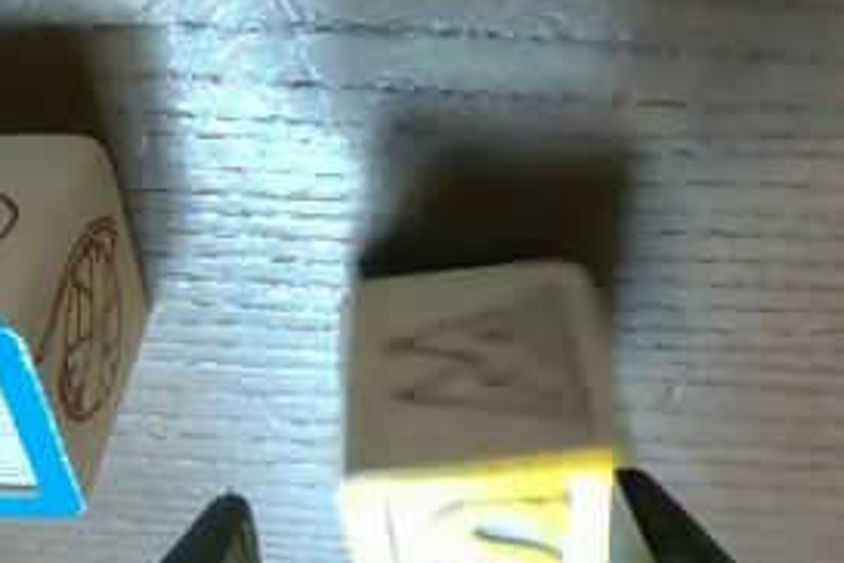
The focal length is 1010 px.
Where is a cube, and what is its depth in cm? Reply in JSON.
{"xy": [480, 360], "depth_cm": 11.0}
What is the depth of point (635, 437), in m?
0.143
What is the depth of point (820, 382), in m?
0.135
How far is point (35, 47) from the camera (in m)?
0.108
